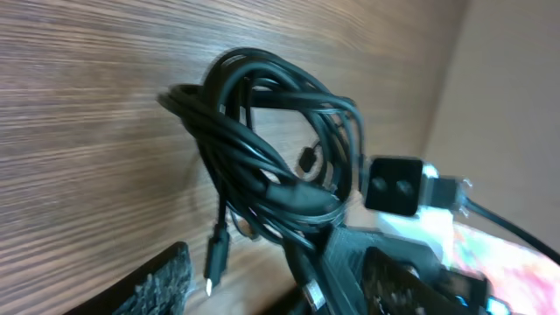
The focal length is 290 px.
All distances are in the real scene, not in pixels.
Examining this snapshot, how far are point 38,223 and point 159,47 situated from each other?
0.408 feet

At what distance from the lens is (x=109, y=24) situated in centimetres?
15.4

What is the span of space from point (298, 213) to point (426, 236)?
4.39 inches

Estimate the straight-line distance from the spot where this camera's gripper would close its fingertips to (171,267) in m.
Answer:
0.034

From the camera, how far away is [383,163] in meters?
0.201

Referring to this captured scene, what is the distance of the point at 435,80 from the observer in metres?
0.640

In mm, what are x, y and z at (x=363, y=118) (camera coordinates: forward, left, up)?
(427, -125, 60)

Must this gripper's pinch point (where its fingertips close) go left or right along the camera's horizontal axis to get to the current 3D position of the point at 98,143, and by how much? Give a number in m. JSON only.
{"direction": "left", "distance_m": 0.108}

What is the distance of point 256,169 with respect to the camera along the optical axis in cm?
11.5

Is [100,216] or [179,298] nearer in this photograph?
[179,298]

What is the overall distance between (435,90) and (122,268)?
701 mm

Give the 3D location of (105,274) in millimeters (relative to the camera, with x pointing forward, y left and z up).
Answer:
(199, 124, -82)

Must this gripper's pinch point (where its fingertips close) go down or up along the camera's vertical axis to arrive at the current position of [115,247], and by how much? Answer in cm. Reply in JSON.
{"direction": "down", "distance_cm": 2.9}

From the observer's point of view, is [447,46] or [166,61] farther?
[447,46]

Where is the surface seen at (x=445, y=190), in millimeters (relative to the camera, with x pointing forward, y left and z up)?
(185, -109, -21)

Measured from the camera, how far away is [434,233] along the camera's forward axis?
185mm

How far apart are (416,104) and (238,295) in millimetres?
508

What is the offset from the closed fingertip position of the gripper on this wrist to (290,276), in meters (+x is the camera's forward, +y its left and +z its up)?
(0.319, -0.016, -0.138)

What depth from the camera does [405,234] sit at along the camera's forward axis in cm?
18.9

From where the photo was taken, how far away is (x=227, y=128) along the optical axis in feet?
0.352

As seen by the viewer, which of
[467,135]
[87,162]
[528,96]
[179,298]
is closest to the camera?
[179,298]

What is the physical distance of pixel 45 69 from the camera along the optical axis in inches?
5.53

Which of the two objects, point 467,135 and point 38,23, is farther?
point 467,135

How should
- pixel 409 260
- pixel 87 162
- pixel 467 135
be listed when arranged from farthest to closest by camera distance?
1. pixel 467 135
2. pixel 87 162
3. pixel 409 260

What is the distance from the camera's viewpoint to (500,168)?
0.677m

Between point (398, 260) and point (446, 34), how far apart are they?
619 mm
